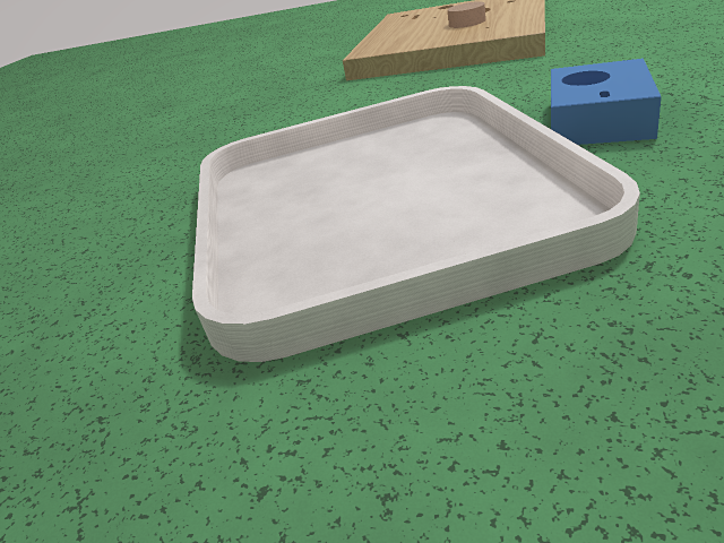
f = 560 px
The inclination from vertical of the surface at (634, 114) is 0°.
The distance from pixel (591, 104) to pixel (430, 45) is 25.6 centimetres.
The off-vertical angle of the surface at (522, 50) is 0°.
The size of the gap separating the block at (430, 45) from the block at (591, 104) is 13.2 centimetres.
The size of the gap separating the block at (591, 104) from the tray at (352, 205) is 1.1 centimetres.
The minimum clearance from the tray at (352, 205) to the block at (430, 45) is 13.0 centimetres.
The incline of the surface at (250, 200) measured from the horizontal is 0°.
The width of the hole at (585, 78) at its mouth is 3.0 centimetres.
